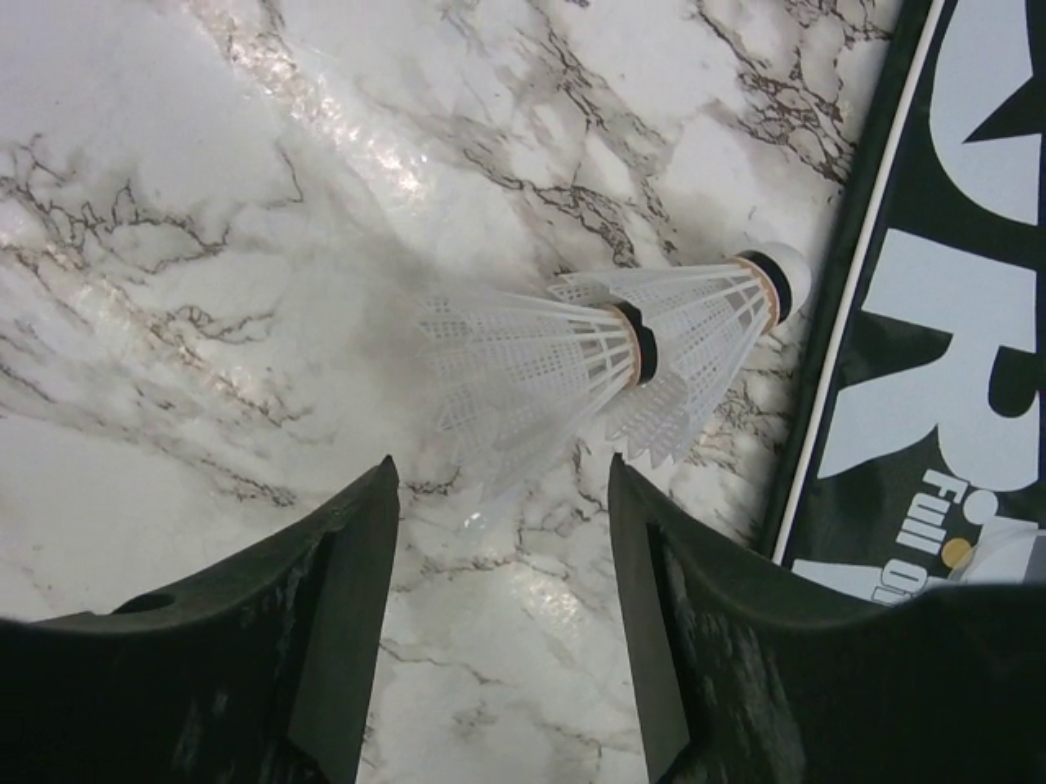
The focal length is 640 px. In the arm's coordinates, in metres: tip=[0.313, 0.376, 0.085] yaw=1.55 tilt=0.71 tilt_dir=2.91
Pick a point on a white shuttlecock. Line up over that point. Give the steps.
White shuttlecock: pixel (543, 374)
Going straight down, the gripper lands at: (473, 420)
Gap right in the image: about 0.019 m
Gap up in the image: about 0.018 m
Image right, in the arm's axes = (cos(yaw), sin(yaw)) = (cos(1.55), sin(1.55)) = (0.021, 1.000)
Image up, in the arm's axes = (-sin(yaw), cos(yaw)) = (-1.000, 0.021)
Move = gap right * image right + gap up * image up = 0.019 * (0.021, 1.000) + 0.018 * (-1.000, 0.021) = (-0.018, 0.019) m
New position = tip + move = (0.313, 0.376) + (-0.018, 0.019) = (0.295, 0.395) m
Length of the move = sqrt((-0.018)^2 + 0.019^2) = 0.026 m
Lined up before moving (within 0.02 m)? 0.026 >= 0.02, so no
